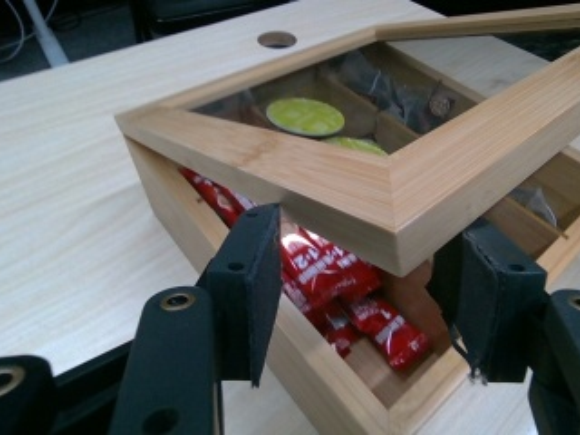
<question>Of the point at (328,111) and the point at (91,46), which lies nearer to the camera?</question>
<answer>the point at (328,111)</answer>
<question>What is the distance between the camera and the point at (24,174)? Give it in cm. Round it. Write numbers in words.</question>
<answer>thirty-four centimetres</answer>
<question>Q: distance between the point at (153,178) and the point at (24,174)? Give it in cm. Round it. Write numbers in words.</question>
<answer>seventeen centimetres</answer>
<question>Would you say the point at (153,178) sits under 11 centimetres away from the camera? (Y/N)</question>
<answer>N</answer>
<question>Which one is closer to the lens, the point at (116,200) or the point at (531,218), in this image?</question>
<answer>the point at (531,218)</answer>
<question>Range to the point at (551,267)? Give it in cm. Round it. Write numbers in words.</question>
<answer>nineteen centimetres</answer>
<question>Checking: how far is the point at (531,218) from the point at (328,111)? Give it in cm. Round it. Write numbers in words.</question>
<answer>fifteen centimetres</answer>
